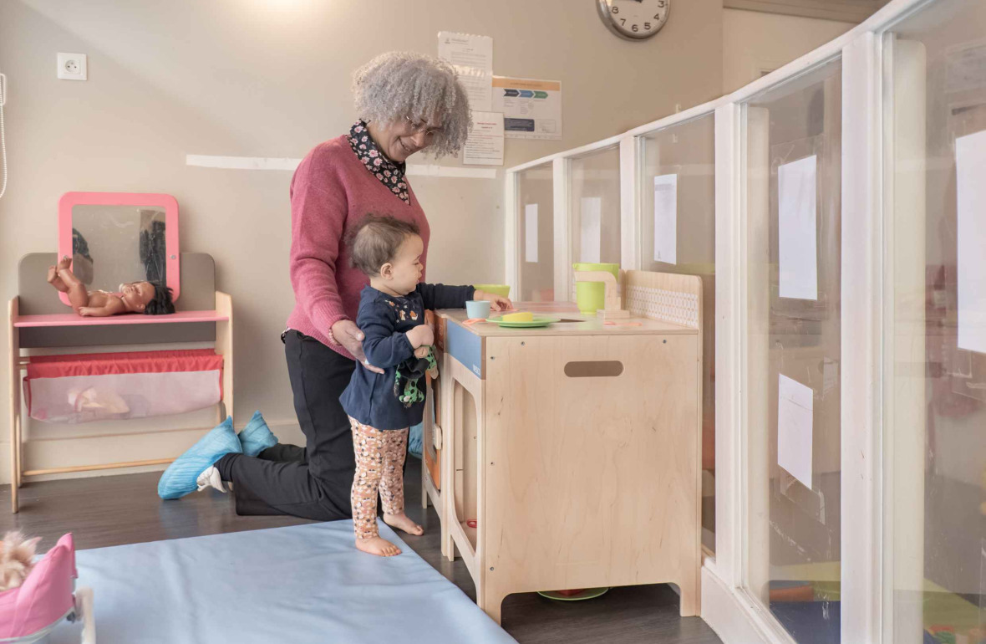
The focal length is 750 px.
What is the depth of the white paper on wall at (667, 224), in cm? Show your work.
Edge pixels: (665, 174), (665, 263)
Real size: about 20.9 cm
Size in pixels = 263 - 174 = 89 px
Distance from the camera = focal length * real size / size in pixels = 750 * 20.9 / 89 = 176.1 cm
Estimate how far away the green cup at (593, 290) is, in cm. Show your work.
Edge pixels: (594, 262), (594, 313)
Real size: about 12.6 cm
Size in pixels = 313 - 262 = 51 px
Distance from the camera = focal length * real size / size in pixels = 750 * 12.6 / 51 = 185.3 cm
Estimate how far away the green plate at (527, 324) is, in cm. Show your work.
Edge pixels: (487, 320), (557, 322)
Real size: about 14.4 cm
Size in pixels = sqrt((557 - 487)^2 + (322 - 320)^2) = 70 px
Distance from the camera = focal length * real size / size in pixels = 750 * 14.4 / 70 = 154.3 cm
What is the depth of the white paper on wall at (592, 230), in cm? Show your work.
Edge pixels: (591, 196), (590, 262)
Real size: about 20.9 cm
Size in pixels = sqrt((591 - 590)^2 + (262 - 196)^2) = 66 px
Distance from the camera = focal length * real size / size in pixels = 750 * 20.9 / 66 = 237.5 cm
